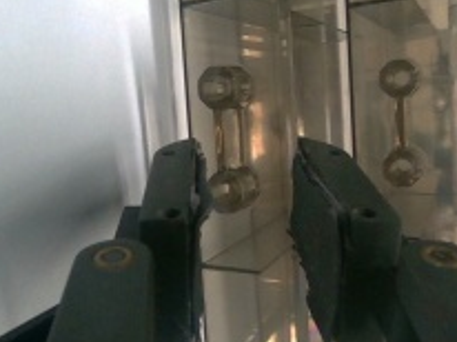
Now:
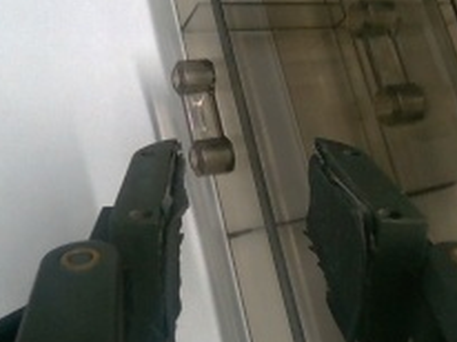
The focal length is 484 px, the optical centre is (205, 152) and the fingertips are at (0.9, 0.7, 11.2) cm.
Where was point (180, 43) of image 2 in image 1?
[170, 19]
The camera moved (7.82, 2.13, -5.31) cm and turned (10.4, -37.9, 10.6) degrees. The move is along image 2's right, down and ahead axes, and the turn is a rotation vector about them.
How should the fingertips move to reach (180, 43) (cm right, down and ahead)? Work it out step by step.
In image 1: (170, 19)
Lens distortion: small
Corrected for the turn = (170, 19) rotated by (-10.4, 37.9, -10.6) degrees = (500, 74)
Disparity in x = 500 − 180 = 320 px
Pixels from centre = 500 − 205 = 295 px
Depth = (focal length × move right − pixels from centre × move ahead) ÷ disparity = (484 × 7.82 − 295 × (-5.31)) ÷ 320 = (3784.88 − (-1566.45)) ÷ 320 = 5351.33 ÷ 320 = 16.7 cm
Right of the camera = (x − centre x) × depth ÷ focal length = (180 − 205) × 16.7 ÷ 484 = -0.9 cm
Down from the camera = (y − centre y) × depth ÷ focal length = (43 − 152) × 16.7 ÷ 484 = -3.8 cm
From the fingertips = (right, down, depth) − fingertips = (-0.9, -3.8, 16.7) − (0.9, 0.7, 11.2) = (-1.8, -4.5, 5.5) cm
Is that point where the fingertips would close? no
